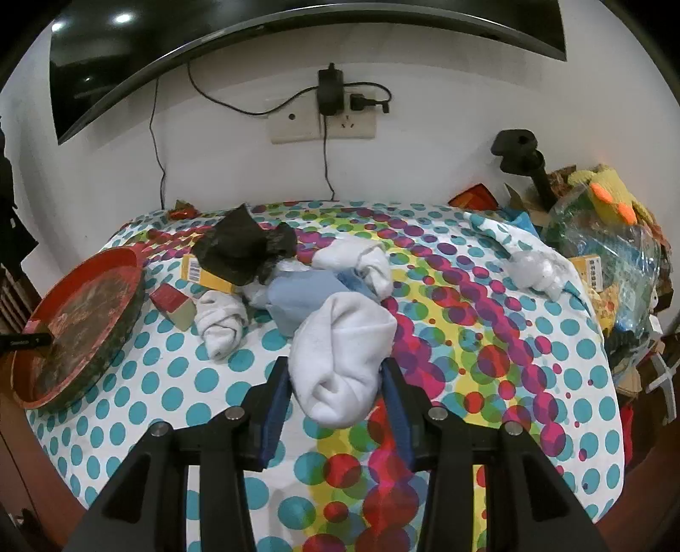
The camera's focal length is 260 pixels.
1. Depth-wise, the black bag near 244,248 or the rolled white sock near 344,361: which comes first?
rolled white sock
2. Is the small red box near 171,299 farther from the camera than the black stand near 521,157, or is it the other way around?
black stand
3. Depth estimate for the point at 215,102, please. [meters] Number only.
0.323
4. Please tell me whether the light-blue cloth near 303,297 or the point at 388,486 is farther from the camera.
light-blue cloth near 303,297
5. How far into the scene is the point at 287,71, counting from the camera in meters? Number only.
0.288
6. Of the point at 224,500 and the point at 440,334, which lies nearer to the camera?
point at 224,500
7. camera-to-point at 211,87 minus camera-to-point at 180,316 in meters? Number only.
0.068
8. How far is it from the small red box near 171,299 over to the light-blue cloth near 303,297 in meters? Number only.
0.152
